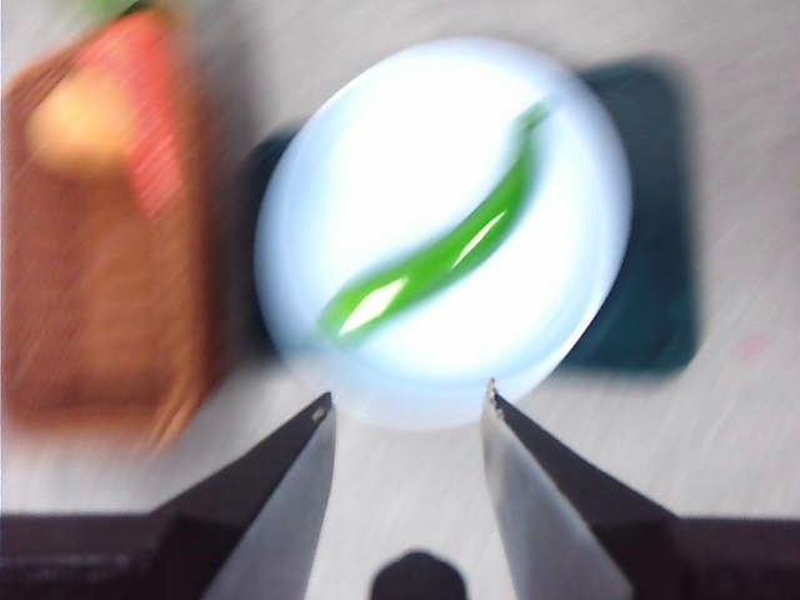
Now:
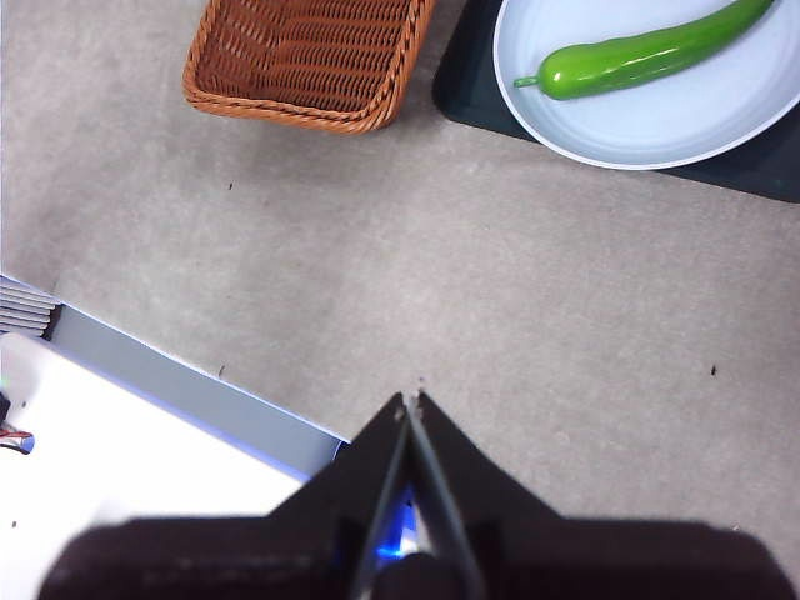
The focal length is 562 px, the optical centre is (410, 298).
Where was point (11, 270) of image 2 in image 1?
out of view
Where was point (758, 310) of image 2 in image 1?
hidden
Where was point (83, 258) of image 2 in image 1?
out of view
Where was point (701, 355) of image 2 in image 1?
out of view
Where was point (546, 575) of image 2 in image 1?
on the gripper
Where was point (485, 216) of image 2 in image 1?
[346, 477]
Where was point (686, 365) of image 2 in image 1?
out of view
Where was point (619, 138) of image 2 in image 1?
[447, 354]
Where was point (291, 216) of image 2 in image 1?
hidden
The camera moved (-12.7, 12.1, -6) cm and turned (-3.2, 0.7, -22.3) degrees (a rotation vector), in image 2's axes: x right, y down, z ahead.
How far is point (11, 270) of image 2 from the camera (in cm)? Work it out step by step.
Match in image 1: out of view, so can't triangulate
Estimated depth: about 56.7 cm
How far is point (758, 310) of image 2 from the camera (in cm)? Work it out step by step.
Match in image 1: hidden, so can't triangulate
Estimated depth: about 32.1 cm
